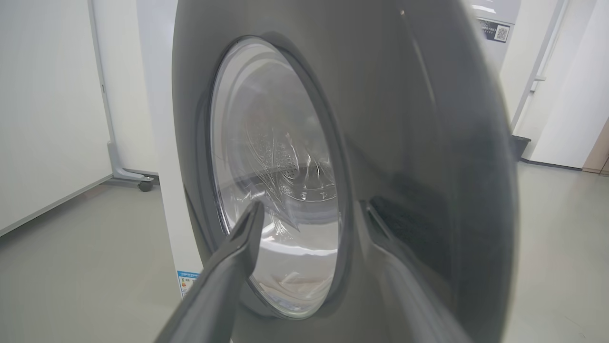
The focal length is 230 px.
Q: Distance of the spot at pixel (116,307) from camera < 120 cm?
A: yes
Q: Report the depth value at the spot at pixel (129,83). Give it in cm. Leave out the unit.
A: 92.6
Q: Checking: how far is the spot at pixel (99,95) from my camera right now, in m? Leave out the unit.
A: 0.927
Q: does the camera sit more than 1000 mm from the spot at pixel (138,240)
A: no
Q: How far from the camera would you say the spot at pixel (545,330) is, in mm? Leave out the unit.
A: 682
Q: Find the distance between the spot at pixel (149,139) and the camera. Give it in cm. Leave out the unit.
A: 102.4
